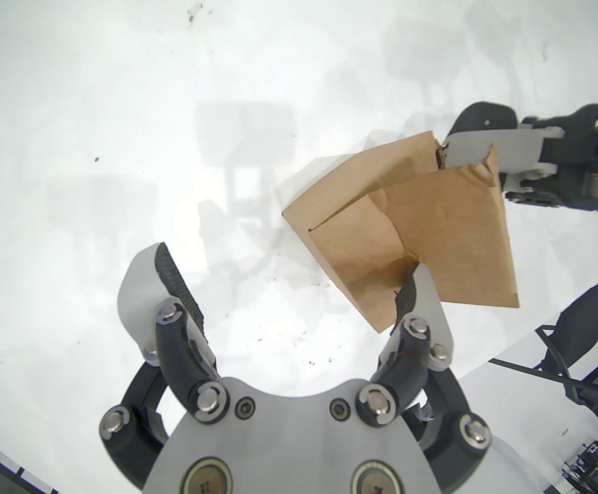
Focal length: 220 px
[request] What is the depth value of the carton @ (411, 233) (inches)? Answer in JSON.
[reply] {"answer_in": 4.2}
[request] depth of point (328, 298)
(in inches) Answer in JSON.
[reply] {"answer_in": 8.4}
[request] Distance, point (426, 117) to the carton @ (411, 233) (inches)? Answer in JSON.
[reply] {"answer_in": 5.5}
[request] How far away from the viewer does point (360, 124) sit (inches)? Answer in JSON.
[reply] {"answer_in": 6.8}
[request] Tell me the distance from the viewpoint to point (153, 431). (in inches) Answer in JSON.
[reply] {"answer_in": 2.6}
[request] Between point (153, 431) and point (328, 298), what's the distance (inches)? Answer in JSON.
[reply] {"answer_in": 6.6}
